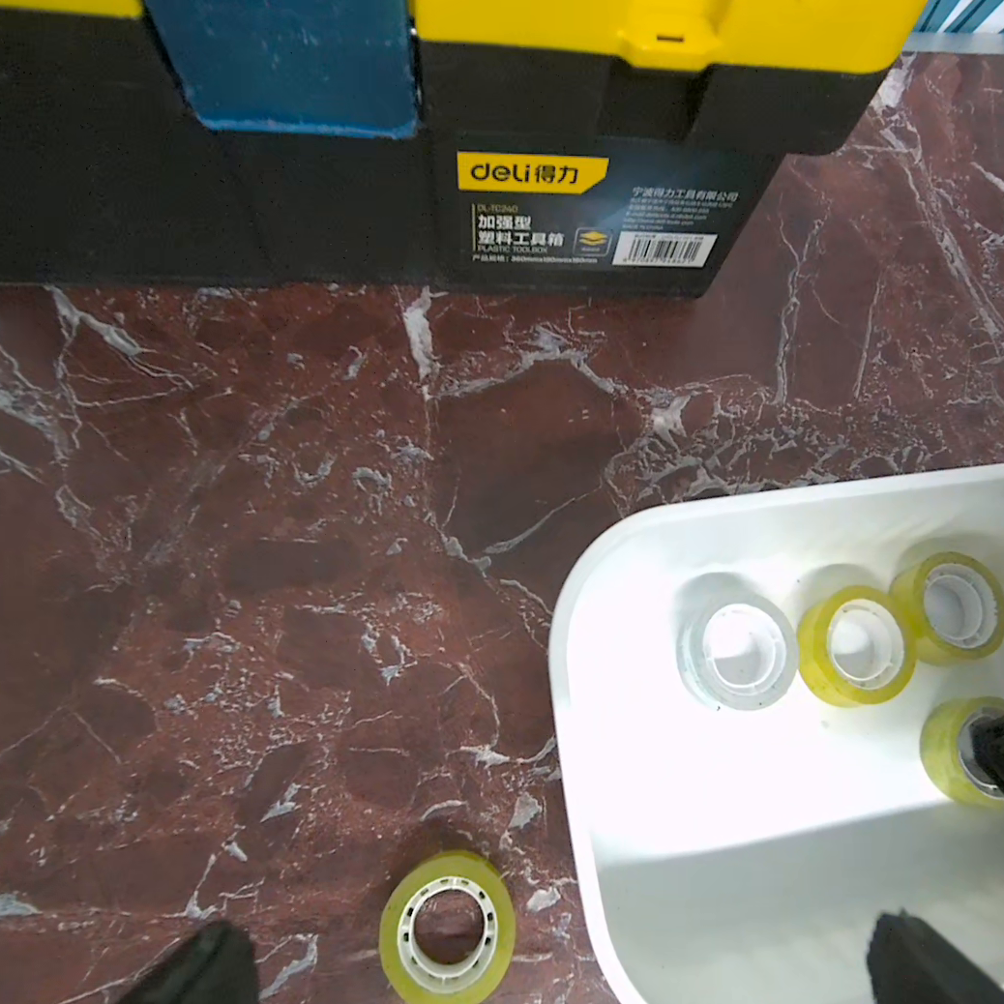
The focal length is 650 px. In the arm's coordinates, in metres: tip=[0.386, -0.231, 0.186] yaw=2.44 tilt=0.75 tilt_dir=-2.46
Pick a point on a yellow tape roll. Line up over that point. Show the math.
Yellow tape roll: pixel (442, 989)
Where the gripper would land: (486, 834)
Error right in the image ≈ -0.015 m
Error up in the image ≈ -0.047 m
Image right, in the arm's axes = (cos(yaw), sin(yaw)) = (cos(2.44), sin(2.44)) = (-0.764, 0.645)
Image up, in the arm's axes = (-sin(yaw), cos(yaw)) = (-0.645, -0.764)
Move = error right × image right + error up × image up = -0.015 × (-0.764, 0.645) + (-0.047) × (-0.645, -0.764) = (0.042, 0.026) m
Target = tip + move = (0.386, -0.231) + (0.042, 0.026) = (0.428, -0.205) m
Distance to move = √(0.042² + 0.026²) = 0.049 m
Lined up to begin with (within 0.02 m)? 0.049 ≥ 0.02, so no
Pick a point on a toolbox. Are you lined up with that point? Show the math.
Toolbox: pixel (217, 142)
Where the gripper would land: (486, 834)
Error right in the image ≈ -0.100 m
Error up in the image ≈ 0.206 m
Image right, in the arm's axes = (cos(yaw), sin(yaw)) = (cos(2.44), sin(2.44)) = (-0.764, 0.645)
Image up, in the arm's axes = (-sin(yaw), cos(yaw)) = (-0.645, -0.764)
Move = error right × image right + error up × image up = -0.100 × (-0.764, 0.645) + 0.206 × (-0.645, -0.764) = (-0.056, -0.222) m
Target = tip + move = (0.386, -0.231) + (-0.056, -0.222) = (0.330, -0.453) m
Distance to move = √((-0.056)² + (-0.222)²) = 0.229 m
Lined up (within 0.02 m)? 0.229 ≥ 0.02, so no
